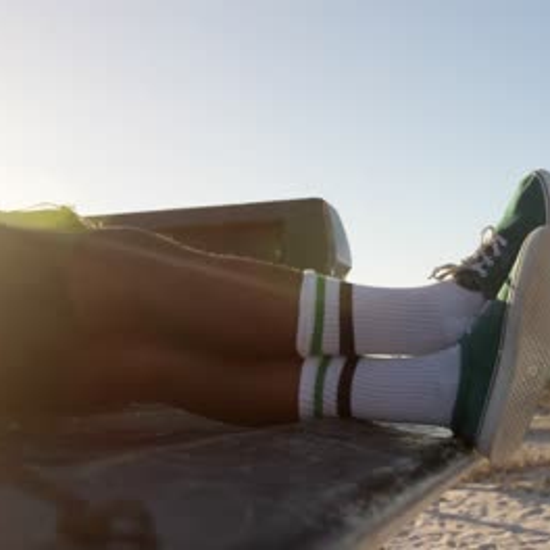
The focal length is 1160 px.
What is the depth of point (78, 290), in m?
1.265
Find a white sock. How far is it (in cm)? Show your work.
Position in the image: (380, 317)
Edge pixels: (298, 319), (480, 309)
Size in the image = sqrt((480 - 298)**2 + (319 - 309)**2) = 182 px
Real size ~ 21.9 cm
Distance from the camera = focal length * real size / size in the image = 1160 * 21.9 / 182 = 139.6 cm
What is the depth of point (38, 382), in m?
1.291
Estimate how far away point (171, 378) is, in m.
1.378
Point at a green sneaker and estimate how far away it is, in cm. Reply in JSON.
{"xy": [515, 346], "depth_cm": 130.7}
